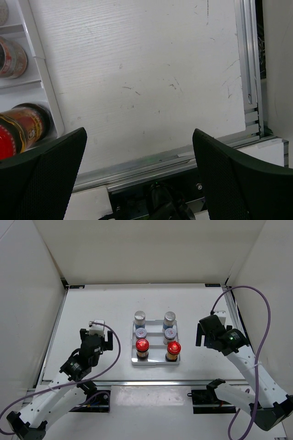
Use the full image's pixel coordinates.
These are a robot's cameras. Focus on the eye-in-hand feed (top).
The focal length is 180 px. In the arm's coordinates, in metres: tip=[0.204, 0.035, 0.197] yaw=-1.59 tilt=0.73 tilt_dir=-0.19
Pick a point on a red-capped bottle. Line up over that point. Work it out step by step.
Red-capped bottle: pixel (20, 128)
Where the gripper would land: (128, 104)
Error right in the picture: about -0.132 m
Error up in the picture: about -0.013 m
Picture right, in the arm's axes = (cos(yaw), sin(yaw)) = (cos(-1.59), sin(-1.59)) = (-0.019, -1.000)
Picture up, in the arm's axes = (-sin(yaw), cos(yaw)) = (1.000, -0.019)
Move = error right * picture right + error up * picture up = -0.132 * (-0.019, -1.000) + (-0.013) * (1.000, -0.019) = (-0.010, 0.132) m
Target = tip + move = (0.204, 0.035) + (-0.010, 0.132) = (0.194, 0.167) m
Distance to move = sqrt((-0.010)^2 + 0.132^2) = 0.132 m
Lined up before moving (within 0.02 m)? 0.132 >= 0.02, so no
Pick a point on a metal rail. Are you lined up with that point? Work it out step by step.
Metal rail: pixel (249, 69)
Where the gripper would land: (128, 104)
Error right in the picture: about 0.268 m
Error up in the picture: about 0.073 m
Picture right, in the arm's axes = (cos(yaw), sin(yaw)) = (cos(-1.59), sin(-1.59)) = (-0.019, -1.000)
Picture up, in the arm's axes = (-sin(yaw), cos(yaw)) = (1.000, -0.019)
Move = error right * picture right + error up * picture up = 0.268 * (-0.019, -1.000) + 0.073 * (1.000, -0.019) = (0.068, -0.269) m
Target = tip + move = (0.204, 0.035) + (0.068, -0.269) = (0.272, -0.234) m
Distance to move = sqrt(0.068^2 + (-0.269)^2) = 0.277 m
Lined up (within 0.02 m)? 0.277 >= 0.02, so no
